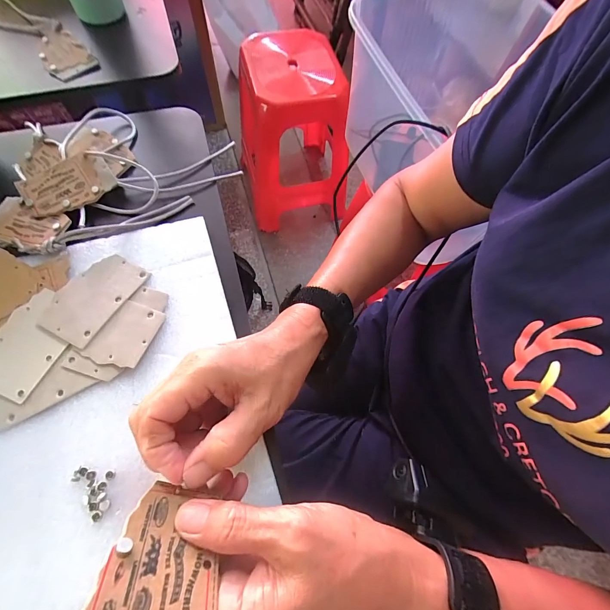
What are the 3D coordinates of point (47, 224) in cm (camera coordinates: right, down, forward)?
(-25.2, -7.9, 30.3)

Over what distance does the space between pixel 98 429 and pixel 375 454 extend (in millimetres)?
302

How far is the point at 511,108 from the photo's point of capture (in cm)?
21.2

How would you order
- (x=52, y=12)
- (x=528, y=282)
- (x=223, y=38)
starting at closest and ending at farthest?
(x=528, y=282)
(x=52, y=12)
(x=223, y=38)

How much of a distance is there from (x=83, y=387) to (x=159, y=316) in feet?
0.26

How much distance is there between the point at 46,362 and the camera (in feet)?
0.82

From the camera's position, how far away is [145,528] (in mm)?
158

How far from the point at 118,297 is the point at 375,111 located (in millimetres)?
687

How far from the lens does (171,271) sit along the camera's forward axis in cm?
29.1

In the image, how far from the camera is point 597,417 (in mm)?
170

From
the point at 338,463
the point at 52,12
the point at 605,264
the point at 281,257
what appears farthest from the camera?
the point at 281,257

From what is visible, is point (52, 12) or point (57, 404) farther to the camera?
point (52, 12)

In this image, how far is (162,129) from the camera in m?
0.40

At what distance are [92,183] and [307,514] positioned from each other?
35.6cm

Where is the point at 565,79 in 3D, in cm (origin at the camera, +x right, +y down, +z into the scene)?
(14.1, -12.2, 16.8)

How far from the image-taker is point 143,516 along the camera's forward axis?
0.16m

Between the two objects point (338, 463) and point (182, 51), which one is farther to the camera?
point (182, 51)

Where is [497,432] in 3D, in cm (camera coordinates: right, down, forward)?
(15.6, 10.4, 25.1)

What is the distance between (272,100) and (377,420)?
2.764 ft

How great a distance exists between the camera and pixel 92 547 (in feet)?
0.69

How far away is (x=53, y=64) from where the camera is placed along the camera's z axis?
1.308 feet

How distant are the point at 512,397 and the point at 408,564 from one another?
0.13 metres

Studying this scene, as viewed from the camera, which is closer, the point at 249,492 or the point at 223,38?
the point at 249,492
